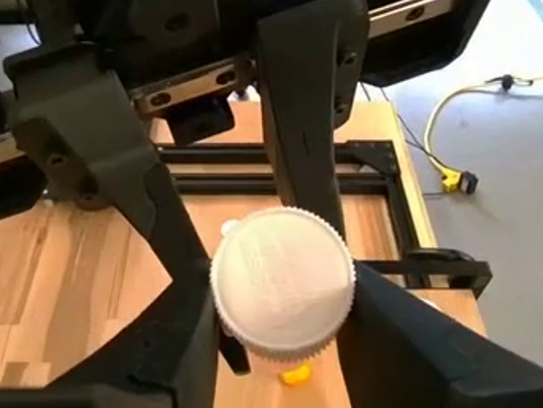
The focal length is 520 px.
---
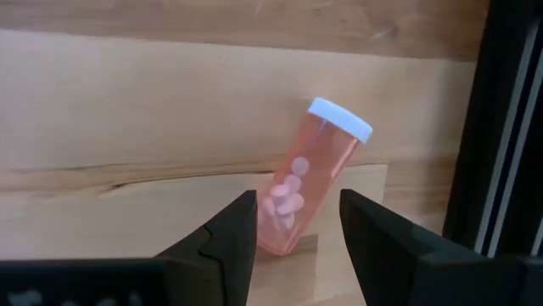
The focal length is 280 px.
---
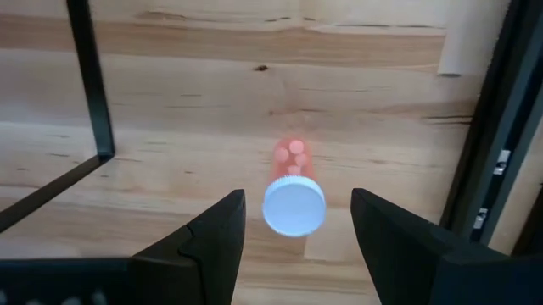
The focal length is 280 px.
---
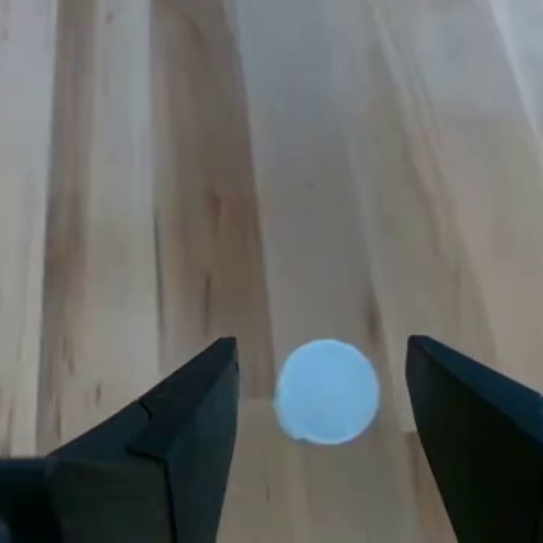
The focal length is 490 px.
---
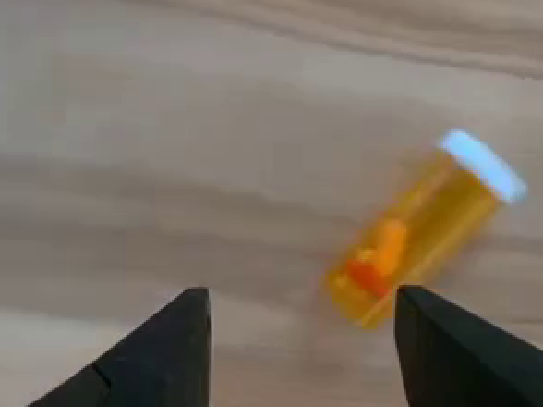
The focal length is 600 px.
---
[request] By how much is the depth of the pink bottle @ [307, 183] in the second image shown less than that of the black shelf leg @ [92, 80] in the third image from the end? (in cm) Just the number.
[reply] 3.8
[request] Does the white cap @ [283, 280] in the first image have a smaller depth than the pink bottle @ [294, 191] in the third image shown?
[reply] Yes
